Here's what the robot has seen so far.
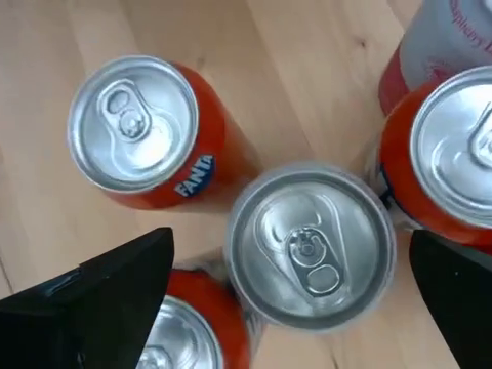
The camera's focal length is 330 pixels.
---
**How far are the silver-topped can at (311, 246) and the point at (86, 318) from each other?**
7.0 centimetres.

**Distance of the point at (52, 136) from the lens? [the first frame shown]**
27.2 centimetres.

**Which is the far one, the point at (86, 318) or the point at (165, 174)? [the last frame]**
The point at (165, 174).

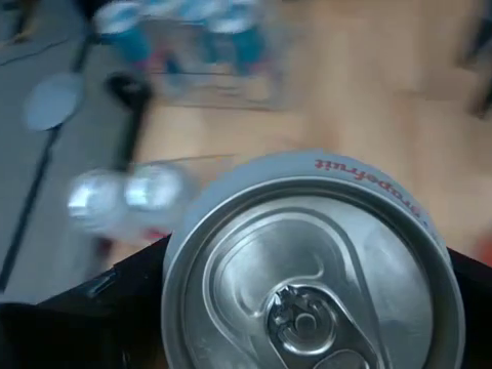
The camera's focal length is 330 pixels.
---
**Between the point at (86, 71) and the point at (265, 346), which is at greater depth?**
The point at (86, 71).

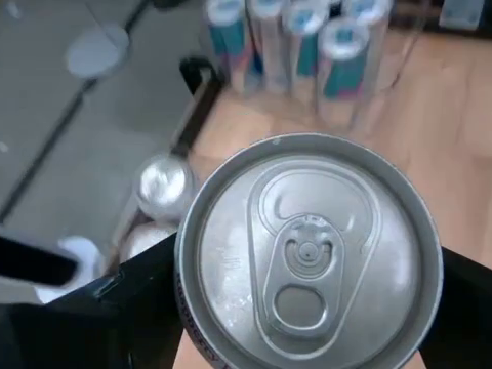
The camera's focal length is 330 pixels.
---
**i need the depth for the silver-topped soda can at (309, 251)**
7.8 centimetres.

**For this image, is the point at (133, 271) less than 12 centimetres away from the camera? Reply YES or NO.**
YES.

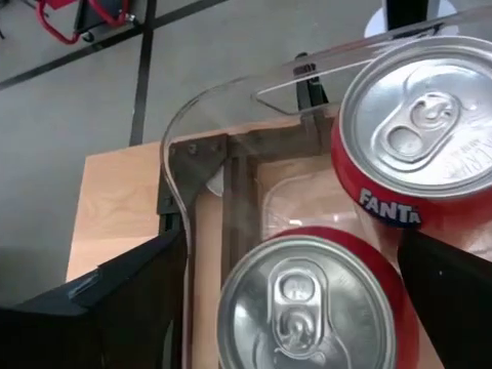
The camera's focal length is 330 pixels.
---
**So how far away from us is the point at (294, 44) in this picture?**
128.5 centimetres.

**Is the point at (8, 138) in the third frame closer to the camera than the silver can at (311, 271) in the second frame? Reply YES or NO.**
NO.

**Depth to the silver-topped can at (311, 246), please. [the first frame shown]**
11.0 centimetres.

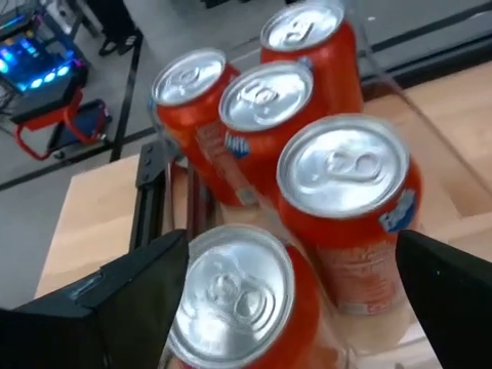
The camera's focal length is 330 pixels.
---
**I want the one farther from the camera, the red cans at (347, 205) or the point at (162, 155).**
The point at (162, 155).

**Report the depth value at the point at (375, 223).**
13.7 centimetres.

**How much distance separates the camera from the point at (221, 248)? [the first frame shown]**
23.9 centimetres.

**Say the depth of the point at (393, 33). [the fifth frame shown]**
163.2 centimetres.

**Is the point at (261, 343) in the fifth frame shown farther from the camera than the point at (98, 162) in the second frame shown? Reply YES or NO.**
NO.

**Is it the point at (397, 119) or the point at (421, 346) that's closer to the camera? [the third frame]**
The point at (421, 346).

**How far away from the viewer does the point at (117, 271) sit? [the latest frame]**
7.5 centimetres.

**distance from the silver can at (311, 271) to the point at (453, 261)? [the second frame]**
3.6 centimetres.

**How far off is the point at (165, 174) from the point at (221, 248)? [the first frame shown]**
12.8 centimetres.

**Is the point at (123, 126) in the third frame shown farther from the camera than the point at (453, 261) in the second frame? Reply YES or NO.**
YES.

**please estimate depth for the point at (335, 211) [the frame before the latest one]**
21.8 centimetres.

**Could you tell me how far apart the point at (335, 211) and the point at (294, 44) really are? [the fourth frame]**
121.1 centimetres.

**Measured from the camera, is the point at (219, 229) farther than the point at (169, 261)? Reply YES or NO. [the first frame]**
YES.

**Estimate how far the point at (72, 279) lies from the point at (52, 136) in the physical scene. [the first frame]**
24.1 centimetres.

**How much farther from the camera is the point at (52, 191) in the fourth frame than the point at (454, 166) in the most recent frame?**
138.0 centimetres.

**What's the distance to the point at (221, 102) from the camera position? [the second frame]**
48.5 centimetres.

